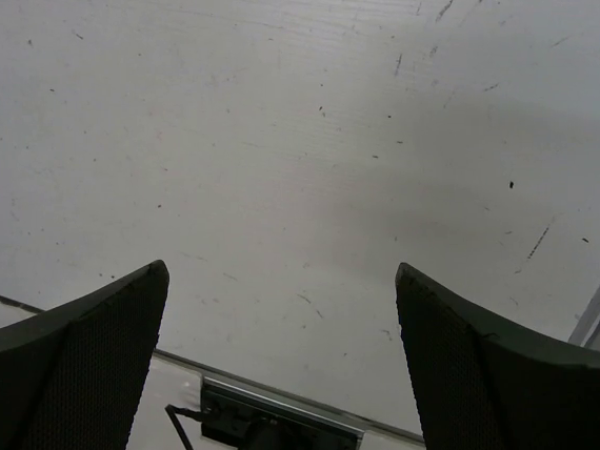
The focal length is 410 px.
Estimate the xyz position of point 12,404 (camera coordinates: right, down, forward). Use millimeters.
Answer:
(-48, 30, 68)

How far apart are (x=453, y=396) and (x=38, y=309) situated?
2.007 ft

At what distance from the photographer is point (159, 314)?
14.1 cm

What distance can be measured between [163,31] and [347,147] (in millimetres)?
178

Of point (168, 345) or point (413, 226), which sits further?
point (168, 345)

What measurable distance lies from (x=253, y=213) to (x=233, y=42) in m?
0.15

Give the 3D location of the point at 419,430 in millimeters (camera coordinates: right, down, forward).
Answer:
(131, 226, 449)

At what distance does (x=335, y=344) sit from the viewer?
43.0 cm

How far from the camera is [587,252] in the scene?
31.5 centimetres

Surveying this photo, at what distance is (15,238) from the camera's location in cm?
50.2

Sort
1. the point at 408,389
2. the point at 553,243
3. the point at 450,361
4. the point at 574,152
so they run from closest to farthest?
the point at 450,361 < the point at 574,152 < the point at 553,243 < the point at 408,389

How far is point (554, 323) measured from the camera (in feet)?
1.14

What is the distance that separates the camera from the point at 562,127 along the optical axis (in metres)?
0.28

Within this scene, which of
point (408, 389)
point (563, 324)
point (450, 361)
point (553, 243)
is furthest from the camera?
point (408, 389)

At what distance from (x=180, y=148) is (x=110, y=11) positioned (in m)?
0.12

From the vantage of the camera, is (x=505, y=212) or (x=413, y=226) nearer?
(x=505, y=212)

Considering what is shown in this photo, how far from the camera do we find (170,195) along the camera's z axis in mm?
405

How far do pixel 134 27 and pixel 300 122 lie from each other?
0.526 feet

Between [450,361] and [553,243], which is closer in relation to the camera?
[450,361]

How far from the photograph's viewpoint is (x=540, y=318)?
35.0cm

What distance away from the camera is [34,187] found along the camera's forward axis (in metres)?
0.45

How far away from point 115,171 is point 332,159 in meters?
0.22

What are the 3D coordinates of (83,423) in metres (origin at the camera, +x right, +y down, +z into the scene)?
(-0.048, 0.044, 0.091)
